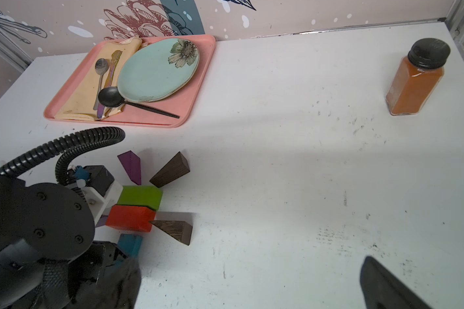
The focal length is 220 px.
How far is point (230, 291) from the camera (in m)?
0.282
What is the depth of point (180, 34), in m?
0.591
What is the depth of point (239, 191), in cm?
34.8
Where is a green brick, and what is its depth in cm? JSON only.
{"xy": [137, 195], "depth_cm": 34.2}
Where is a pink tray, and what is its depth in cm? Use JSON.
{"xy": [177, 104], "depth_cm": 46.4}
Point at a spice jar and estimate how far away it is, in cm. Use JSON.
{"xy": [421, 70], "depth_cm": 29.0}
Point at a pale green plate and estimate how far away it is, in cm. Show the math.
Position in the image: (159, 69)
Endpoints: (119, 91), (197, 49)
Apparent span = sqrt((197 - 119)**2 + (91 - 49)**2) = 89 px
True span ~ 19.6 cm
Distance from the camera = focal length * true span / apparent span = 220 * 19.6 / 89 = 48.4 cm
